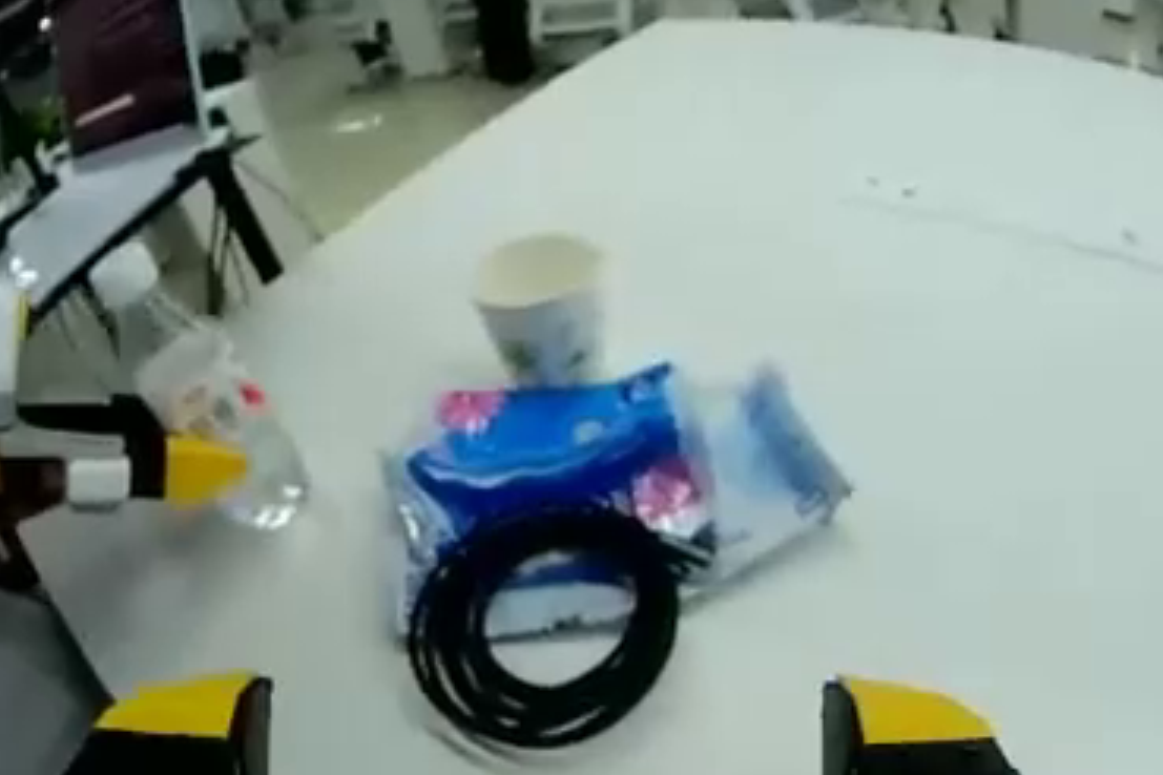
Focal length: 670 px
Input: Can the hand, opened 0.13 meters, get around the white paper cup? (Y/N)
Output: Y
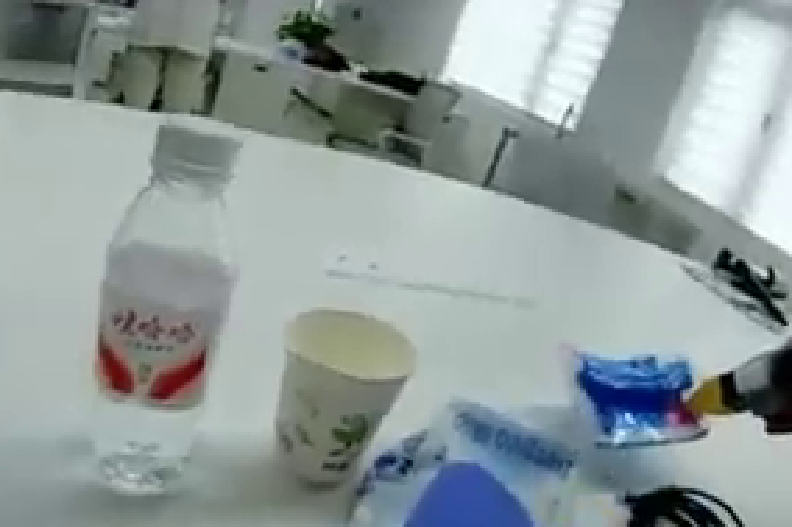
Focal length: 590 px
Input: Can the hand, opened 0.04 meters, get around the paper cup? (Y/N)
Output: N
